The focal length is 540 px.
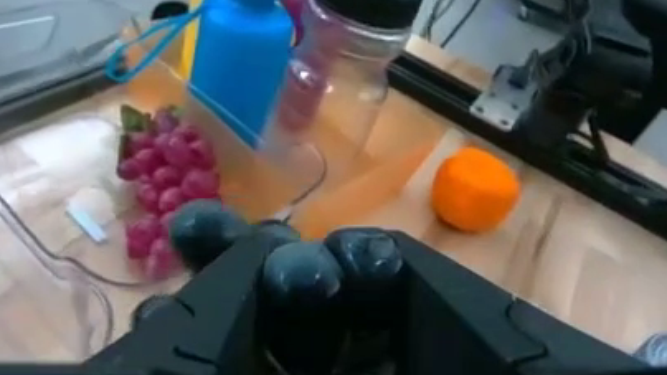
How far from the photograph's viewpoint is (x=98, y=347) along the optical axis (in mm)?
308

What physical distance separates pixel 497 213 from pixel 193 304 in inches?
17.20

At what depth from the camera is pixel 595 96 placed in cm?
56.7

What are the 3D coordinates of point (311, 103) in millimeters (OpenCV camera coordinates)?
(-16, -56, 351)

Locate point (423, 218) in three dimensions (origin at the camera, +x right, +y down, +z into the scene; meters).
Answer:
(0.079, 0.027, 0.494)

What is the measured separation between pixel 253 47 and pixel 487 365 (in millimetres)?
348

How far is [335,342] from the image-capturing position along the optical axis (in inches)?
3.67

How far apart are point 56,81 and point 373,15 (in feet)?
0.991

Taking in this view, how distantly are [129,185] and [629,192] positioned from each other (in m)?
0.507

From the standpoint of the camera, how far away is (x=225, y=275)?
82 millimetres

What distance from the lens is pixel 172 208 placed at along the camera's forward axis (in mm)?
349

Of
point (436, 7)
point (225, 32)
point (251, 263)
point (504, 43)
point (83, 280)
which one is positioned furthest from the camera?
point (504, 43)

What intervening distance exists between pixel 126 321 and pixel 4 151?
18.1 centimetres

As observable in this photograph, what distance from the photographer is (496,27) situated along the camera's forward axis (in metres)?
3.276

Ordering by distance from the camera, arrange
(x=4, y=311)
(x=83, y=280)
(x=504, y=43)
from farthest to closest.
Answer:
1. (x=504, y=43)
2. (x=83, y=280)
3. (x=4, y=311)

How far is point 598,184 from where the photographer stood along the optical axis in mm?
603

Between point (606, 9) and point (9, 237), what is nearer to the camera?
point (9, 237)

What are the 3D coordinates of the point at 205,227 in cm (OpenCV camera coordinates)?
(-2.7, 0.8, 11.0)

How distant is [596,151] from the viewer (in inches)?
24.97

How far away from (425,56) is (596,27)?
0.251m

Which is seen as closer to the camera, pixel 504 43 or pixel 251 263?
pixel 251 263

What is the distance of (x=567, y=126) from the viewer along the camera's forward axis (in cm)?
59.7
